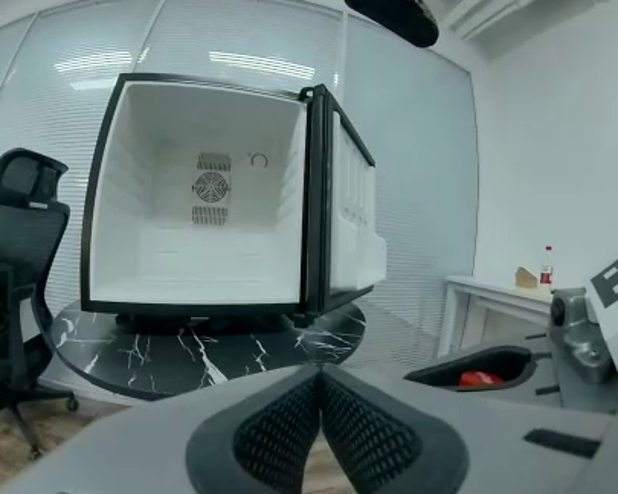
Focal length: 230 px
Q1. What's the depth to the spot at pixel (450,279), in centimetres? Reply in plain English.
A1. The distance from the camera to the spot at pixel (450,279) is 125.4 cm.

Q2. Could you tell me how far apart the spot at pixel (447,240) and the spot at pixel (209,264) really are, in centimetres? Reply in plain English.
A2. Measured point to point, the spot at pixel (447,240) and the spot at pixel (209,264) are 132.9 cm apart.

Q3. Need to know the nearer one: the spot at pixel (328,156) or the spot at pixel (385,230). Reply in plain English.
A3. In this photo, of the spot at pixel (328,156) and the spot at pixel (385,230), the one closer to the camera is the spot at pixel (328,156).

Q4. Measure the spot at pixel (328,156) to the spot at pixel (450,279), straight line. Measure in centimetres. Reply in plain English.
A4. In the real scene, the spot at pixel (328,156) and the spot at pixel (450,279) are separated by 123.3 cm, point to point.

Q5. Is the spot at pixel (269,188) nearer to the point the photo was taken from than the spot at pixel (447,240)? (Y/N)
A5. Y

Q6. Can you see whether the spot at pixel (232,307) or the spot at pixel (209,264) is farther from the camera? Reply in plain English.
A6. Of the two, the spot at pixel (232,307) and the spot at pixel (209,264), the farther is the spot at pixel (209,264).

